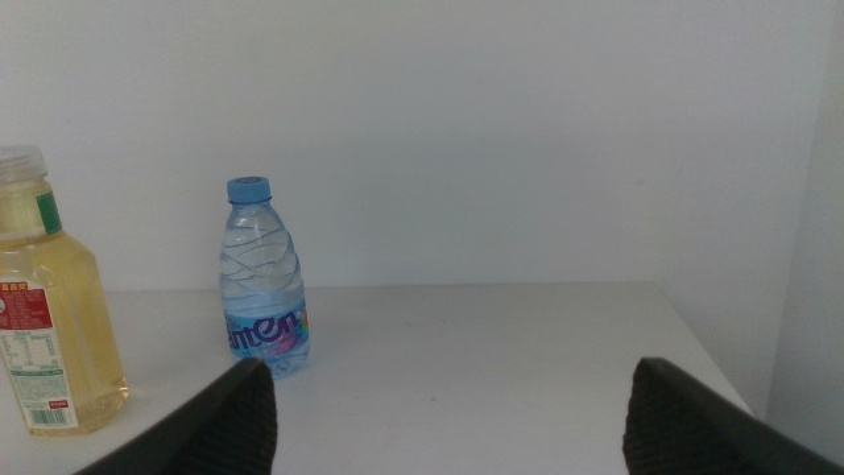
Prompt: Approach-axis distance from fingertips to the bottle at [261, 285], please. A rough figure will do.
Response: 0.32 m

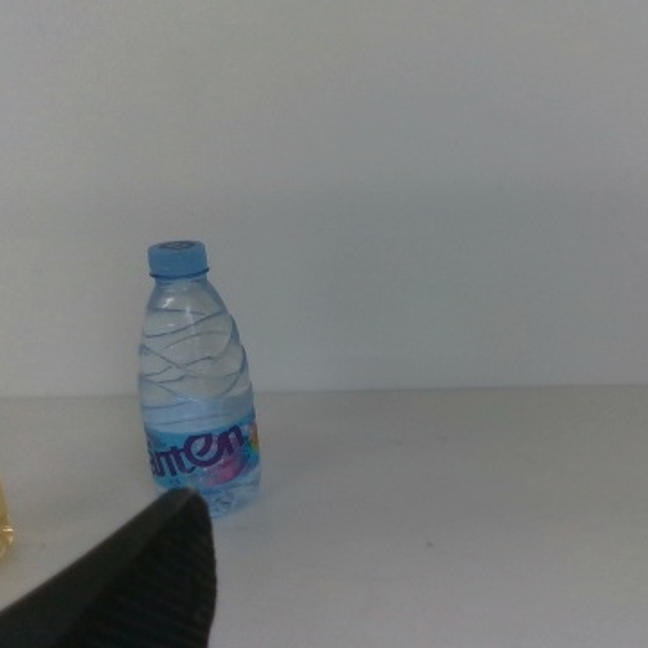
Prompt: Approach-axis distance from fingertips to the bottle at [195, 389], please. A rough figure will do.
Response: 0.32 m

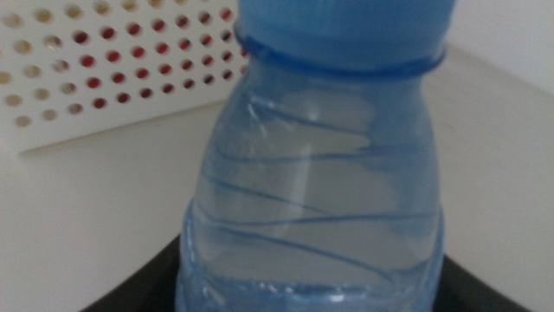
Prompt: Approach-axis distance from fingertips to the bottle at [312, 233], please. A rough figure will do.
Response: 0.09 m

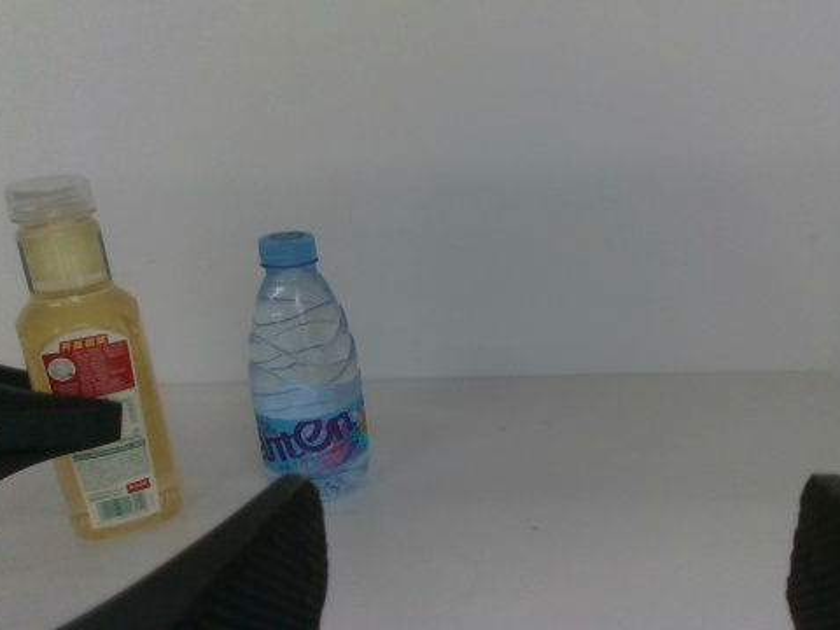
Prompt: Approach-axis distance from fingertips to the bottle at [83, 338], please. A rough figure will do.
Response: 0.28 m

